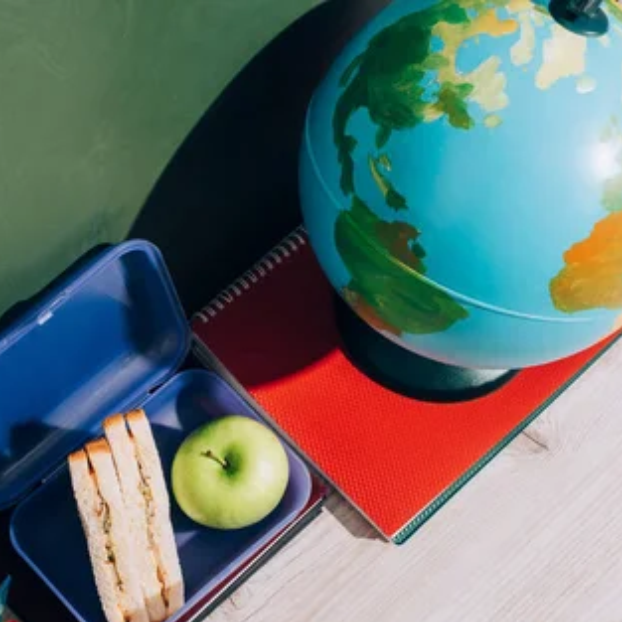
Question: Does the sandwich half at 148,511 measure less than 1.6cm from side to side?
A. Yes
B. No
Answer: B

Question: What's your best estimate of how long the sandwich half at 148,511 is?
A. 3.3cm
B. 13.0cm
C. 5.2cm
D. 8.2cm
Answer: B

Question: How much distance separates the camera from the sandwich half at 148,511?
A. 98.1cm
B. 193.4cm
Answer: A

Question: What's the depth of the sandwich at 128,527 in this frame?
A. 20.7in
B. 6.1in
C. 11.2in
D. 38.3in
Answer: D

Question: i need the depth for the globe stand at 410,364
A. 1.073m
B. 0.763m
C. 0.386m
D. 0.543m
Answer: A

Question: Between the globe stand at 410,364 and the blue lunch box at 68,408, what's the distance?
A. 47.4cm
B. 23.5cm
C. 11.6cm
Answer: B

